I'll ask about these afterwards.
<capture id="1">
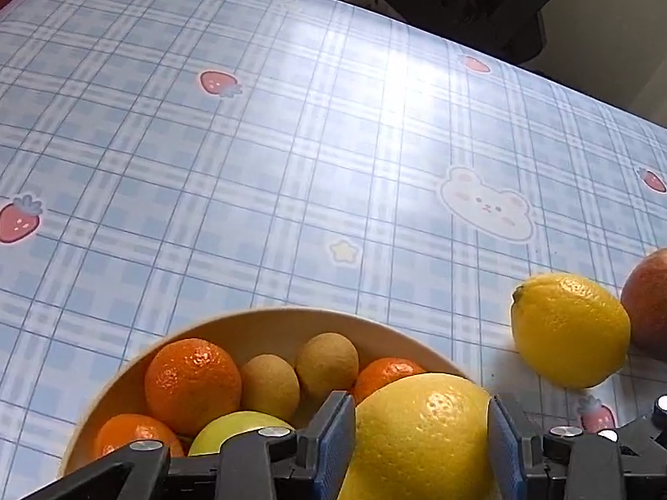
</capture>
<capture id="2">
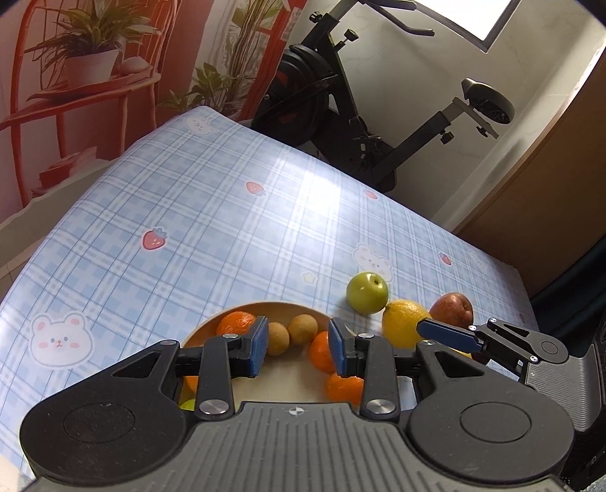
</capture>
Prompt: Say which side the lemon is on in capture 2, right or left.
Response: right

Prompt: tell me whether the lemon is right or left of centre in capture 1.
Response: right

